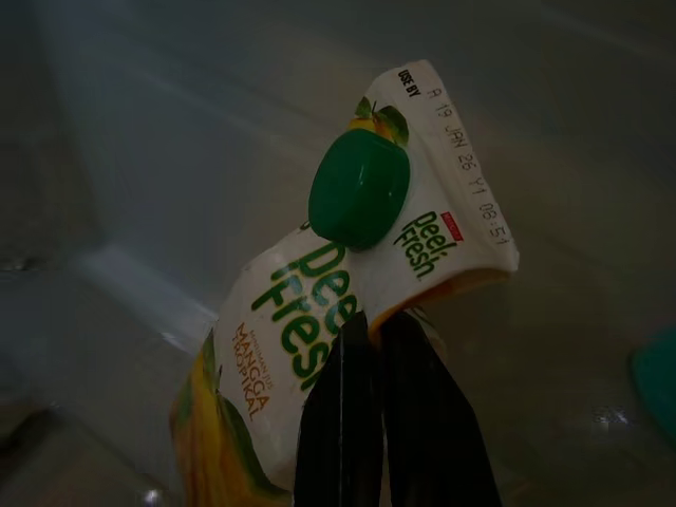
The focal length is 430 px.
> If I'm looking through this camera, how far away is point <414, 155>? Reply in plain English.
About 92 mm.
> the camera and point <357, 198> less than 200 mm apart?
Yes.
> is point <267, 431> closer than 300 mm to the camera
Yes.
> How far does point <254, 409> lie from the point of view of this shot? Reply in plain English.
Around 120 mm.
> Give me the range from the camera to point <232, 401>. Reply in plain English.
That's 128 mm.
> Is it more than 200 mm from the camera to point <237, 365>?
No.
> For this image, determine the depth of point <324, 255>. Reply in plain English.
119 mm, roughly.
